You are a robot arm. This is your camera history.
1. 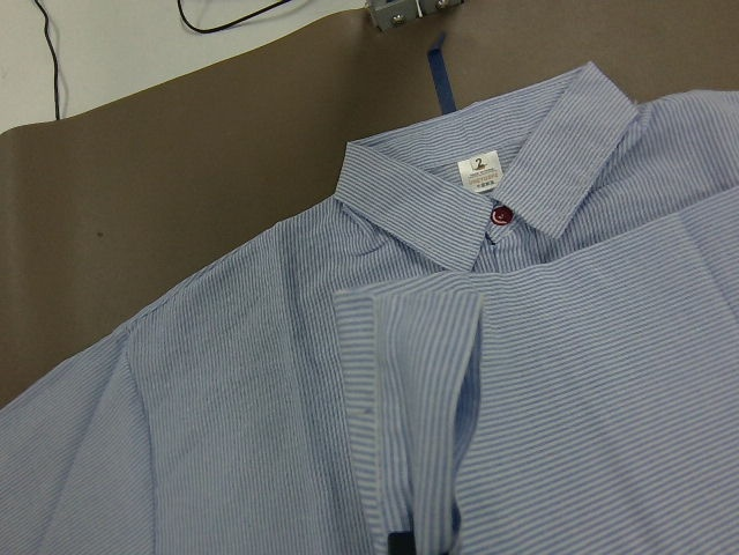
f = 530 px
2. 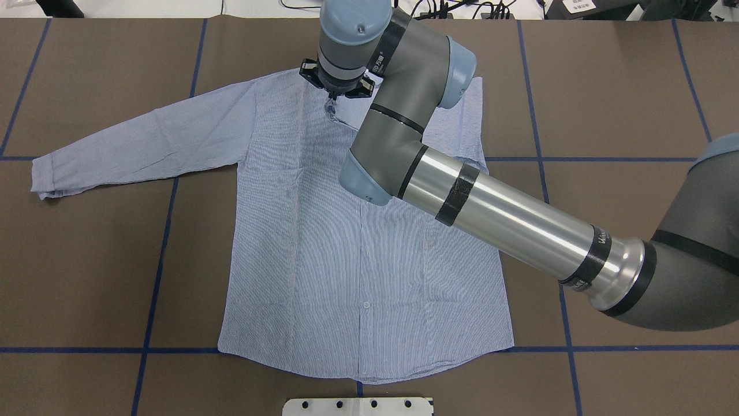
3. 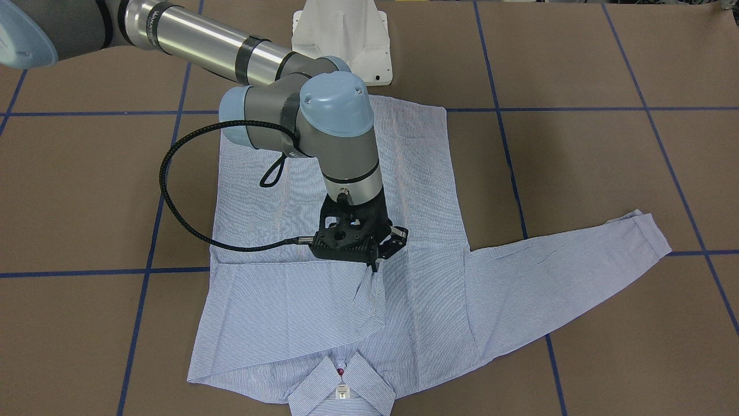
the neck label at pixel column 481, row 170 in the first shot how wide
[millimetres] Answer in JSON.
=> {"result_mm": 27}
